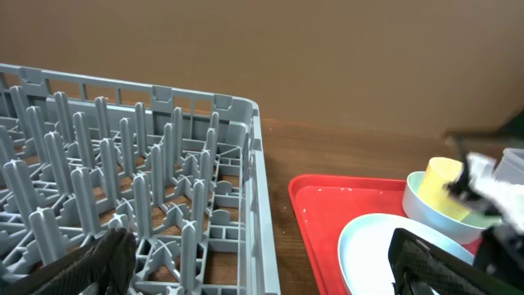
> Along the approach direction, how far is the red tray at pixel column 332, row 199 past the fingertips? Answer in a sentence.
The fingertips would draw level with the red tray at pixel column 332, row 199 after a forward move of 10.0 in.
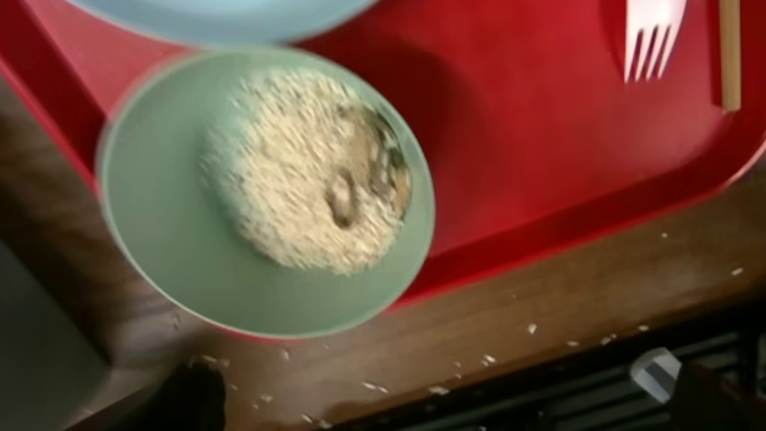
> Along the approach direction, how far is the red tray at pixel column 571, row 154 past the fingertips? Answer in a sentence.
The fingertips would draw level with the red tray at pixel column 571, row 154 after a forward move of 5.8 in.
